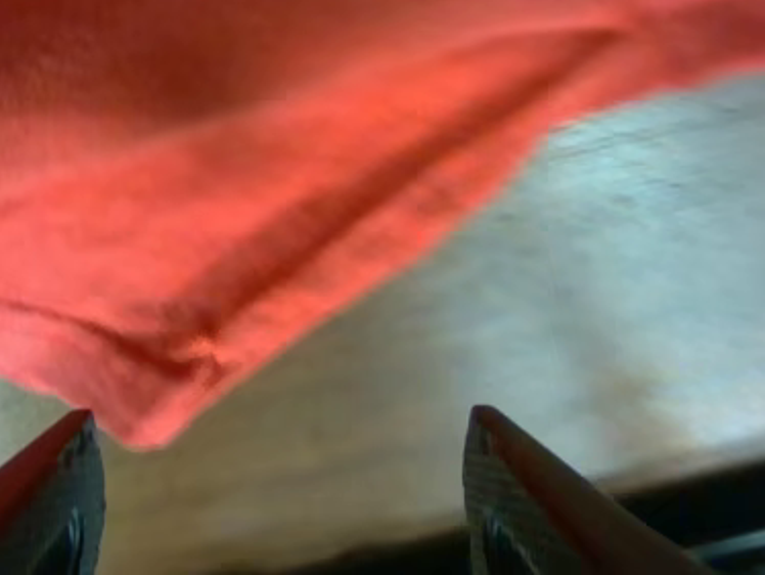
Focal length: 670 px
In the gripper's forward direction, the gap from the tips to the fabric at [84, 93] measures 0.02 m.
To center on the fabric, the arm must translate left.
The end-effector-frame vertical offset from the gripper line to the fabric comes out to 0.05 m up.
